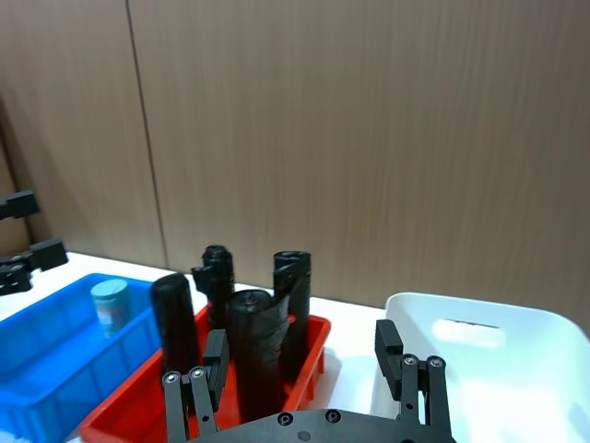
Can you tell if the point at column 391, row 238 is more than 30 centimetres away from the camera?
yes
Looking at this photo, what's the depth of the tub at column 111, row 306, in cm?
52.0 centimetres
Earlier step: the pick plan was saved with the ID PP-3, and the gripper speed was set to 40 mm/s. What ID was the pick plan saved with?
The pick plan was saved with the ID PP-3.
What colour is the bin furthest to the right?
White
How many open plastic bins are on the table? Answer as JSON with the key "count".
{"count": 3}
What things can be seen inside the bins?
Several black, roughly cylindrical objects and a small jar-like container can be seen inside the bins.
